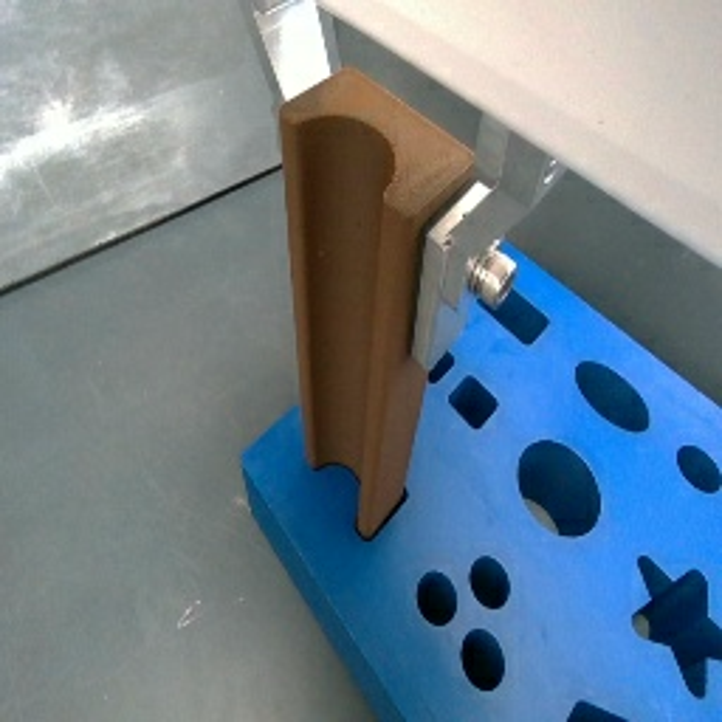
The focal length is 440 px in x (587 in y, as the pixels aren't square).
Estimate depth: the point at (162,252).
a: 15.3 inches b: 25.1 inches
a
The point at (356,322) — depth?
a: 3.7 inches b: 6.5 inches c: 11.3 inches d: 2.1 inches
b
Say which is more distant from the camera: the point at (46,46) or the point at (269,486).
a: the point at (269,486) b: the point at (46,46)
b
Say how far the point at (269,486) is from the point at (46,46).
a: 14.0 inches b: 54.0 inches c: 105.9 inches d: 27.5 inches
a
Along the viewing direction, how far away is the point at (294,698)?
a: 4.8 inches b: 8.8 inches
b
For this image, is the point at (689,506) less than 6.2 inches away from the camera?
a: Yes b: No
b
